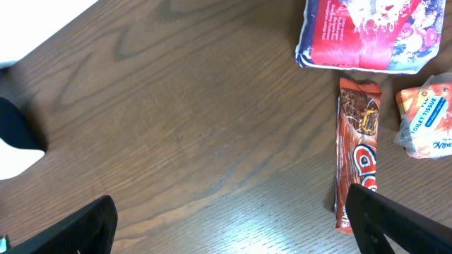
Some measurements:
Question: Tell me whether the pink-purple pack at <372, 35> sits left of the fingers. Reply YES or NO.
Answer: NO

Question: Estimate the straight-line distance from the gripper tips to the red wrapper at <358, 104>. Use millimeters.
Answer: 236 mm

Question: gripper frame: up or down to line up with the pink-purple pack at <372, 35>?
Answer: up

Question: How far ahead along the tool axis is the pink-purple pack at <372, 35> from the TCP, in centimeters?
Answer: 16.5 cm

